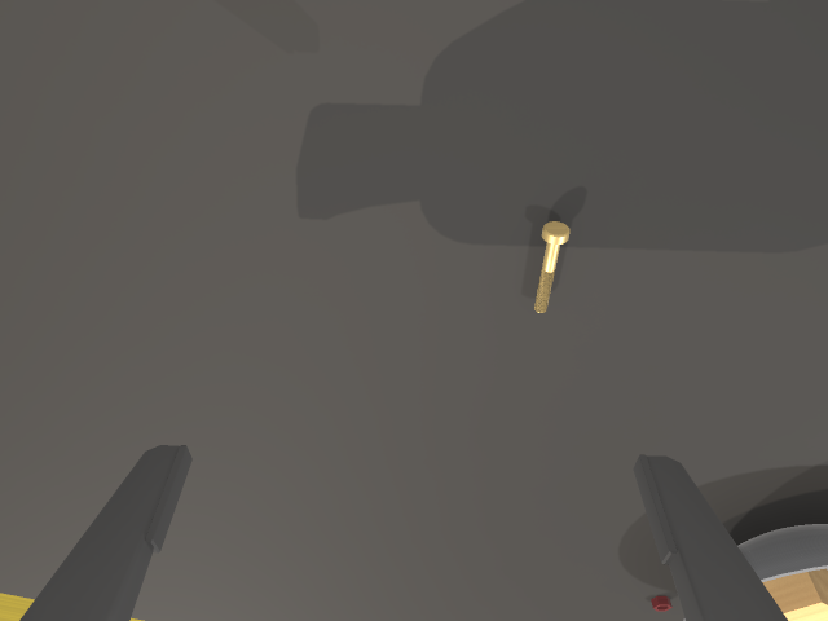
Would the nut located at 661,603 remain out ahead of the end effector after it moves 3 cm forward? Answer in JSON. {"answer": true}
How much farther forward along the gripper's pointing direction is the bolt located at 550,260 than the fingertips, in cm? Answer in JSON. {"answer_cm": 6.8}
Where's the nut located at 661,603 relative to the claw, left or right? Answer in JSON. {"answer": "right"}
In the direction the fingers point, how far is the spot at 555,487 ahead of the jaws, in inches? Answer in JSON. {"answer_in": 2.9}
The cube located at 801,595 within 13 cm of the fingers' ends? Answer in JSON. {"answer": false}
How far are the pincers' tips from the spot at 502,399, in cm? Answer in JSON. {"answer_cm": 10.8}
